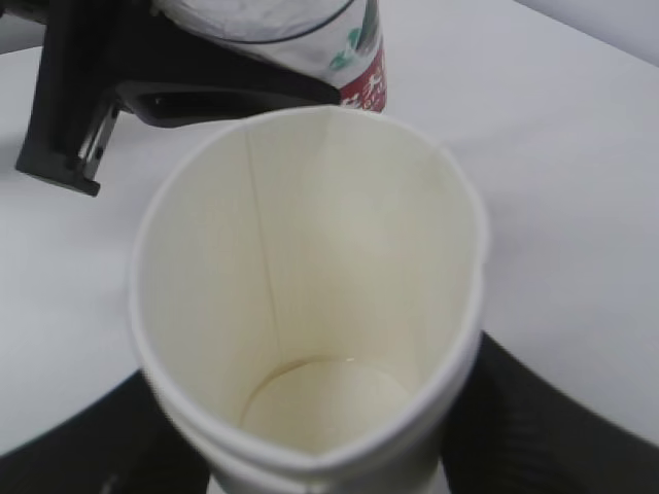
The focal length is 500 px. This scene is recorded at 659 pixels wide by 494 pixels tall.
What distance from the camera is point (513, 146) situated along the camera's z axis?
1.186ft

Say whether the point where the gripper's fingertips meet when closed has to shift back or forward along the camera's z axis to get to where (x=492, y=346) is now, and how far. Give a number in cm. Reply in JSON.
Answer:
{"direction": "back", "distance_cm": 2.7}

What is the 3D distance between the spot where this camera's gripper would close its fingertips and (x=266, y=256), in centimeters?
2.6

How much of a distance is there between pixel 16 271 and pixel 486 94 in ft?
1.210

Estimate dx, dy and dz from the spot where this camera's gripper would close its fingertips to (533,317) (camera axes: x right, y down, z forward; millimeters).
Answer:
(99, 18, 126)

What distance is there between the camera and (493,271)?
273mm

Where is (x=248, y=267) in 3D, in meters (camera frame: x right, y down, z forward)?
(-0.021, 0.010, 0.126)

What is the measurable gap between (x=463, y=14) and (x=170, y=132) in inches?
14.01

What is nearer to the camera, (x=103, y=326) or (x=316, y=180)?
(x=316, y=180)

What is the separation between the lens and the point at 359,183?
11.9cm

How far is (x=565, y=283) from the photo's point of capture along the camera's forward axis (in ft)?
0.857

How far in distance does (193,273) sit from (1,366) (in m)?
0.217

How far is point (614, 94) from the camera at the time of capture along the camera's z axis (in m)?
0.401

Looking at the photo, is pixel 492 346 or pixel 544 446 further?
pixel 492 346

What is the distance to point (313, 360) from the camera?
0.164 meters

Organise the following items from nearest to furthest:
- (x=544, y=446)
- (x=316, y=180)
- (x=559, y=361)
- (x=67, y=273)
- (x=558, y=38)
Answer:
(x=544, y=446)
(x=316, y=180)
(x=559, y=361)
(x=67, y=273)
(x=558, y=38)

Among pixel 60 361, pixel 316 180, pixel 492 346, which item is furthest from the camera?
pixel 60 361

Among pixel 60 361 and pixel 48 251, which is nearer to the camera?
pixel 60 361

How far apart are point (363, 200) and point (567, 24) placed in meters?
0.512

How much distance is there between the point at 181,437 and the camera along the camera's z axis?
0.082 metres

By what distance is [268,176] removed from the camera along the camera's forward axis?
4.57 inches

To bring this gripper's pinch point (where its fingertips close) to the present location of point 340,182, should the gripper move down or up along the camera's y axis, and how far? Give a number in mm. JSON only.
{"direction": "up", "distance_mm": 36}

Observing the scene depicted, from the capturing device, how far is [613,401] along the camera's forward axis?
0.211 meters

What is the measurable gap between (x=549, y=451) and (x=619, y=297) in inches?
8.63

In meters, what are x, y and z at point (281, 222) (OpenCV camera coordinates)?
(-0.013, -0.001, 0.127)

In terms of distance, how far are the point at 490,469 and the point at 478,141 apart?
0.320 metres

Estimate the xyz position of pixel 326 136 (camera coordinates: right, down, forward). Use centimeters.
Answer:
(-0.1, -2.1, 11.3)
